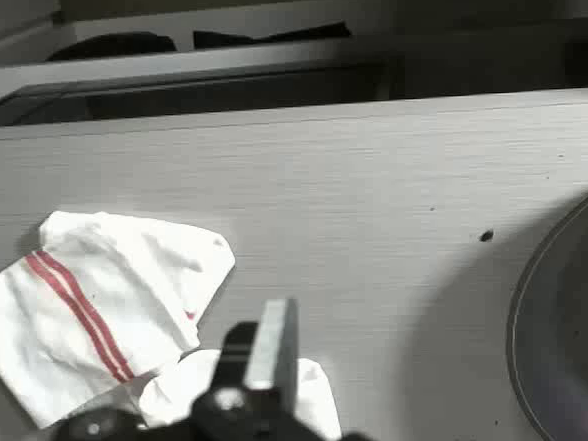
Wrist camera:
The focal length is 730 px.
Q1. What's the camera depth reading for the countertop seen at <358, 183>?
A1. Around 57.4cm

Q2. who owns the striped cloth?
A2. Can't tell who owns it from the photo.

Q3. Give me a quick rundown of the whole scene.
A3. The wrist camera looks at a grey surface with a crumpled white cloth with red stripes on the left and more white fabric near the gripper at the bottom. A dark round object is partly in view at the right edge, with a small dark speck on the surface near it. Along the top there is a pale edge with dark areas behind it.

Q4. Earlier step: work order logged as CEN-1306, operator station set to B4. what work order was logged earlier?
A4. The work order logged was CEN-1306.

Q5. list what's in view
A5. White cloth with red stripes, grey surface, dark round object, gripper

